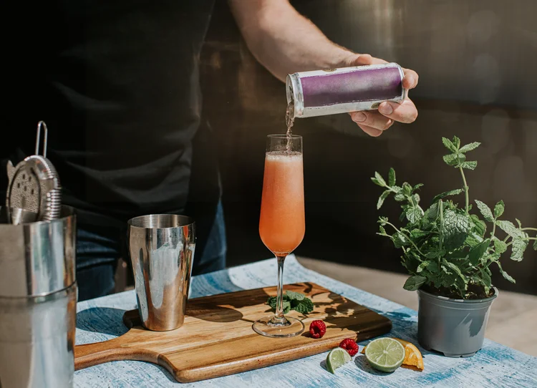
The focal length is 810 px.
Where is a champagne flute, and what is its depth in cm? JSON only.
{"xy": [282, 220], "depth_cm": 101.3}
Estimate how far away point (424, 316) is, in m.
0.958
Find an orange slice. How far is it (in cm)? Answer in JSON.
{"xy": [409, 355], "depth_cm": 91.6}
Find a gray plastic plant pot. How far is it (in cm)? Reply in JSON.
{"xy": [452, 323], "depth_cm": 93.1}
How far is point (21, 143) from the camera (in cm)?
114.2
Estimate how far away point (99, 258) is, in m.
1.235
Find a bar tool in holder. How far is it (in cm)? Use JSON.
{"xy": [34, 187], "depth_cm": 76.7}
